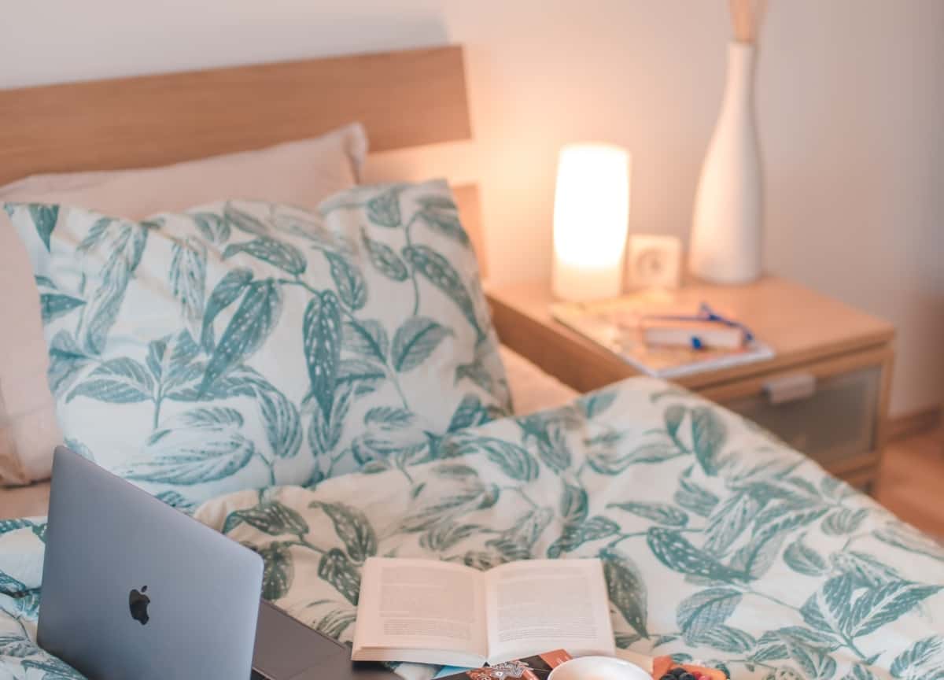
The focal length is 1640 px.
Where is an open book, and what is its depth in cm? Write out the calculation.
Pixel: (480, 610)
Edges: (357, 614), (608, 608)
Size in the image = sqrt((608 - 357)^2 + (614 - 608)^2) = 251 px
Physical size ≈ 27.4 cm
Distance = focal length * physical size / size in the image = 1640 * 27.4 / 251 = 179.0 cm
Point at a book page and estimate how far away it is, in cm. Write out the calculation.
Pixel: (420, 611)
Edges: (358, 606), (484, 615)
Size in the image = sqrt((484 - 358)^2 + (615 - 606)^2) = 126 px
Physical size ≈ 13.8 cm
Distance = focal length * physical size / size in the image = 1640 * 13.8 / 126 = 179.6 cm
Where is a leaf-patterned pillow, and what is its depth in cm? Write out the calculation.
Pixel: (263, 336)
Edges: (47, 340), (492, 332)
Size in the image = sqrt((492 - 47)^2 + (340 - 332)^2) = 445 px
Physical size ≈ 54.7 cm
Distance = focal length * physical size / size in the image = 1640 * 54.7 / 445 = 201.6 cm
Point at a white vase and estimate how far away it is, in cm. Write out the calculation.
Pixel: (730, 184)
Edges: (722, 282), (743, 42)
Size in the image = sqrt((743 - 722)^2 + (282 - 42)^2) = 241 px
Physical size ≈ 39.3 cm
Distance = focal length * physical size / size in the image = 1640 * 39.3 / 241 = 267.4 cm
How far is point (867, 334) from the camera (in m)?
2.56
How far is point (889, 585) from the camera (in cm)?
180.8
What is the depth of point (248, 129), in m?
2.44
